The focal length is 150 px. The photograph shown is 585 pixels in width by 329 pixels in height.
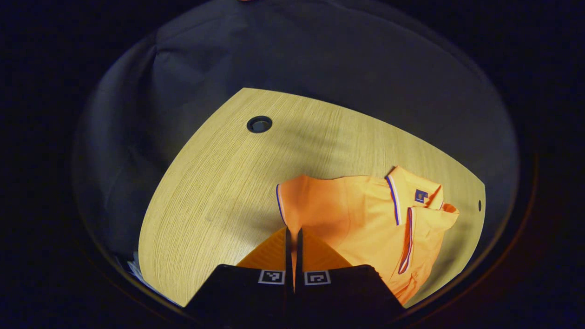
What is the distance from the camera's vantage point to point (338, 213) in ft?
0.693

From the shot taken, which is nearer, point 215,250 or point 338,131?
point 215,250

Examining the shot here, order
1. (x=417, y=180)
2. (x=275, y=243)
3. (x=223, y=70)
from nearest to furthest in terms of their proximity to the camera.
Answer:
(x=275, y=243) < (x=417, y=180) < (x=223, y=70)

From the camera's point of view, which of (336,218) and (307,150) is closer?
(336,218)

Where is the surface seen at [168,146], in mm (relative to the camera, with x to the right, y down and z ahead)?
(-555, -98, 492)

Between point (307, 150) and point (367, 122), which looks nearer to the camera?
point (307, 150)

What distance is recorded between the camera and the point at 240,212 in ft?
0.706

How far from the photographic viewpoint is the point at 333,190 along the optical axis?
9.15 inches

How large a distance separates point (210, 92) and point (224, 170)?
35.6 cm

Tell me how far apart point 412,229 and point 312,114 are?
0.356 metres

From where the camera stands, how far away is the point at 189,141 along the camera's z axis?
284mm

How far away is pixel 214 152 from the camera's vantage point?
0.272 metres

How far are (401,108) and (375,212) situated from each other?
11.32 inches

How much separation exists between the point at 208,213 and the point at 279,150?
0.600 feet

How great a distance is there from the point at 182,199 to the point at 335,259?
10.71 inches

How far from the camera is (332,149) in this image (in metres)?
0.285

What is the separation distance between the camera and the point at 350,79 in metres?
0.270

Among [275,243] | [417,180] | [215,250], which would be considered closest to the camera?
[275,243]

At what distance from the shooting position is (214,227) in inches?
7.80

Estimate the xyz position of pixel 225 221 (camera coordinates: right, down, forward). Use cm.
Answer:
(-10.8, 10.4, 20.5)

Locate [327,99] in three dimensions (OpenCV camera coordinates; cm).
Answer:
(9.2, -19.7, 35.1)

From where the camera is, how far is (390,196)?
0.227 metres

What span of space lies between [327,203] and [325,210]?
0.013 metres
